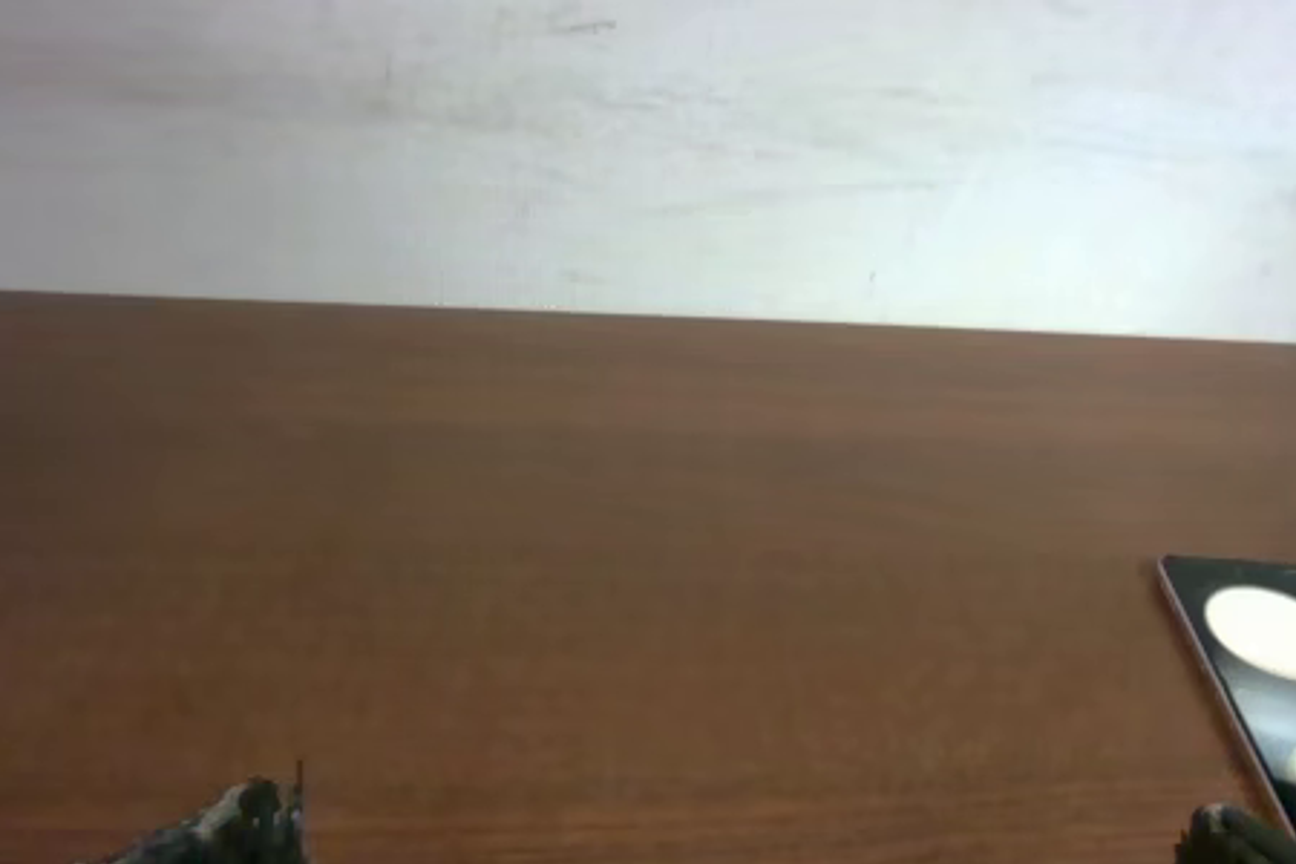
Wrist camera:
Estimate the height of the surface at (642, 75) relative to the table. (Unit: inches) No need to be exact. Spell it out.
six inches
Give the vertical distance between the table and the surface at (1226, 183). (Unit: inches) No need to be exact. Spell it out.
four inches
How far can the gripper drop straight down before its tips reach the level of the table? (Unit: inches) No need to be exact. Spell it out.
seven inches
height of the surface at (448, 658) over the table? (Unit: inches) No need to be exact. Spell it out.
zero inches
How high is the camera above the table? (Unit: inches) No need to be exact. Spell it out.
ten inches
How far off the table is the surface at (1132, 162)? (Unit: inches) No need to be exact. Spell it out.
five inches
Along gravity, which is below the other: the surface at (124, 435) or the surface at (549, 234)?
the surface at (124, 435)
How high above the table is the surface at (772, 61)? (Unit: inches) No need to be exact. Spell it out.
six inches
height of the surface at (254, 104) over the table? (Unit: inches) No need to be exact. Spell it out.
five inches
